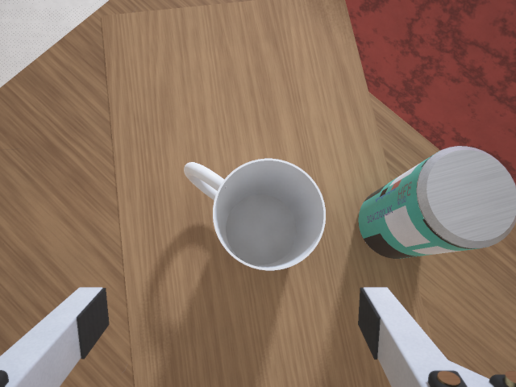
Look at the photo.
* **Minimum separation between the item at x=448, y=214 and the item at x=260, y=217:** 2.0 inches
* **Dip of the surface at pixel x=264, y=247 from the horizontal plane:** 0 deg
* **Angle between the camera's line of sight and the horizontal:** 76 deg
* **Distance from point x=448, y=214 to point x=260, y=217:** 6.3 inches
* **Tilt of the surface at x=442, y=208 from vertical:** 90 deg
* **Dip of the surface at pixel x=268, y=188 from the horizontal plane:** 85 deg
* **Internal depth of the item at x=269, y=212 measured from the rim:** 3.3 inches
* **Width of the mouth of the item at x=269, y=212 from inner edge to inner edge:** 3.0 inches
